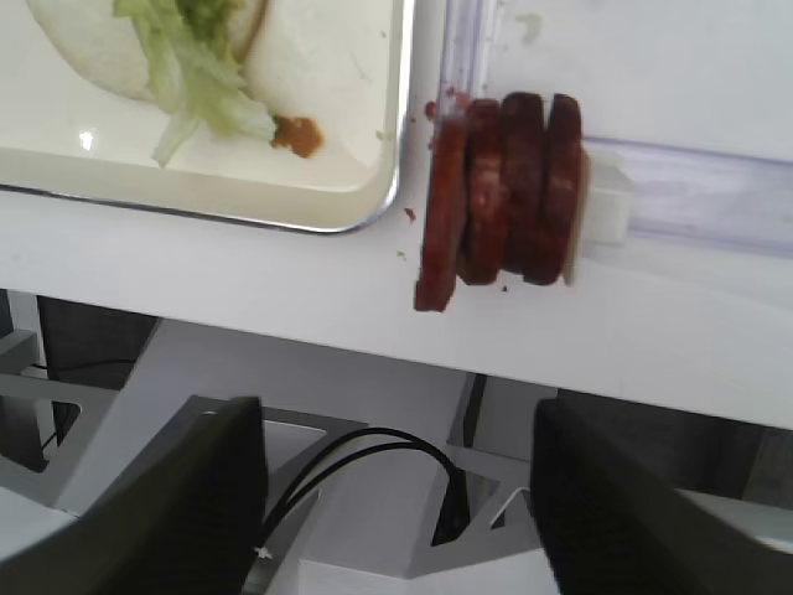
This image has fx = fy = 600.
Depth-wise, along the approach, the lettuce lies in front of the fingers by 11.7 centimeters.
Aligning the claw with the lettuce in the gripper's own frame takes 6.8 centimeters to the left and 6.0 centimeters up.
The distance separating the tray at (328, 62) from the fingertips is 15.7 centimeters.
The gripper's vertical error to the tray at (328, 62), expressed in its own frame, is 6.6 centimeters up.
